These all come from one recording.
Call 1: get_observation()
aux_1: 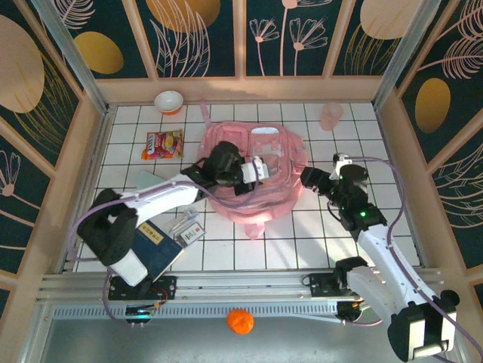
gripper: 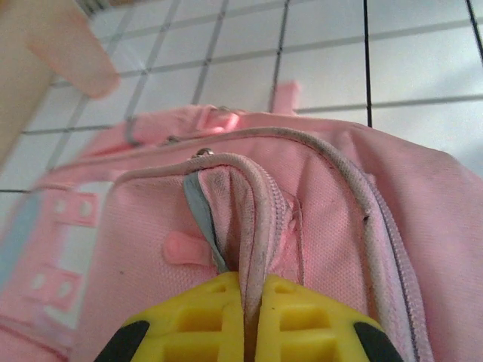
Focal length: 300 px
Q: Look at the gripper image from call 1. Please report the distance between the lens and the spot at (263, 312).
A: 2.7 inches
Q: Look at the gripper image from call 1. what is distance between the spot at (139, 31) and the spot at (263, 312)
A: 21.6 inches
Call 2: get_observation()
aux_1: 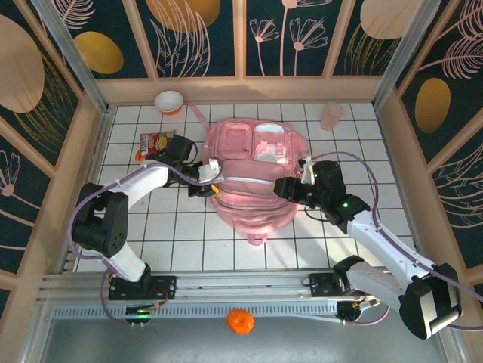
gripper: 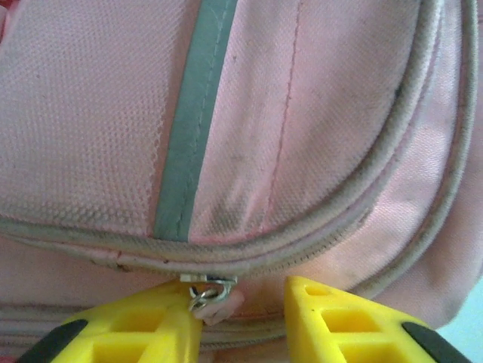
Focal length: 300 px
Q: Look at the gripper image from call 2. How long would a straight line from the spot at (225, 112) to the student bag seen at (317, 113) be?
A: 1.0 inches
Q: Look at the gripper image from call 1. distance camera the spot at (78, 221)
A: 8.7 inches
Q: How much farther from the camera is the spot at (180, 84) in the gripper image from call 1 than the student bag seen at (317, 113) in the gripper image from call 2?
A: 12.3 inches
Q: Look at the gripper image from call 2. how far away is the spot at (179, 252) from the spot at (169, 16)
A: 2.8 inches
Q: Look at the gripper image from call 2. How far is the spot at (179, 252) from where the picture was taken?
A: 3.0 inches
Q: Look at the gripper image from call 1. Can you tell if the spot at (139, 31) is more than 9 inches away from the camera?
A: yes
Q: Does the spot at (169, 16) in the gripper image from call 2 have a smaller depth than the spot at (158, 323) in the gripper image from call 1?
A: no
